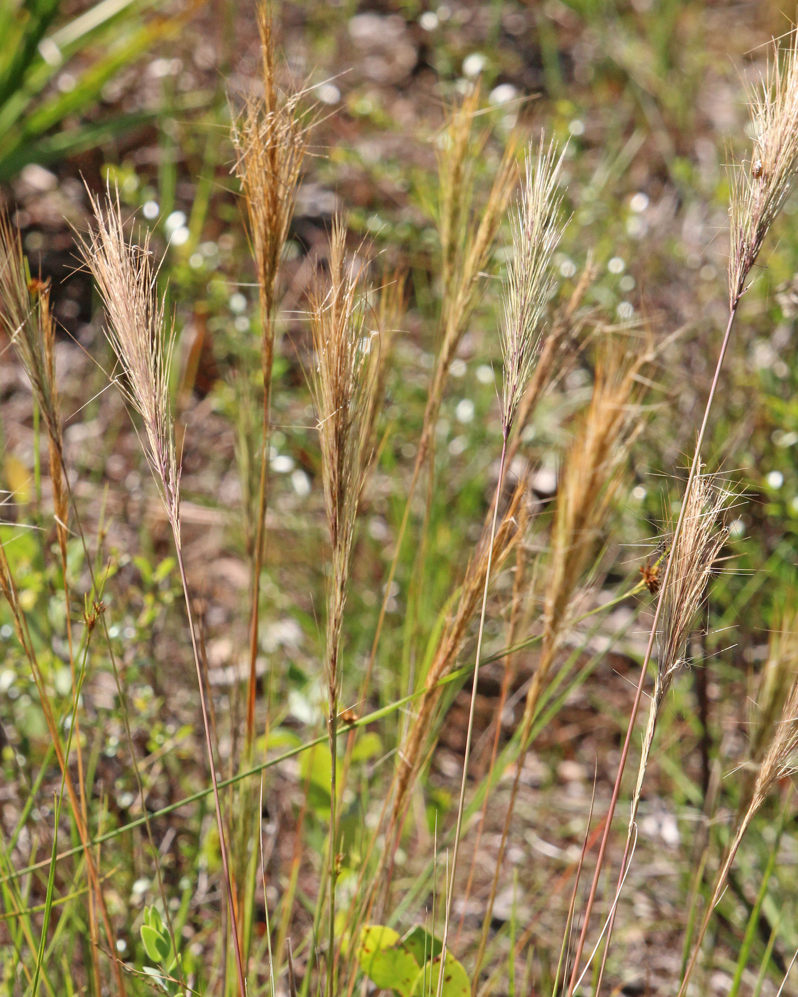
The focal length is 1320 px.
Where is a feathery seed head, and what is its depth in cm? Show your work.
Location: (342, 417)
Opposite edges: (330, 708), (338, 217)
Size in the image = sqrt((338 - 330)**2 + (708 - 217)**2) = 491 px
True size ~ 24.0 cm
Depth = focal length * true size / size in the image = 1320 * 24.0 / 491 = 64.5 cm
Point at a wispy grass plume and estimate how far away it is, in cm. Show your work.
Location: (577, 534)
Opposite edges: (477, 968), (622, 350)
Size in the image = sqrt((622 - 477)**2 + (968 - 350)**2) = 635 px
True size ~ 35.4 cm
Depth = focal length * true size / size in the image = 1320 * 35.4 / 635 = 73.6 cm
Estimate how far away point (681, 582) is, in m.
0.642
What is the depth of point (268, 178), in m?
0.686
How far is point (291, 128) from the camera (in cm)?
70.2
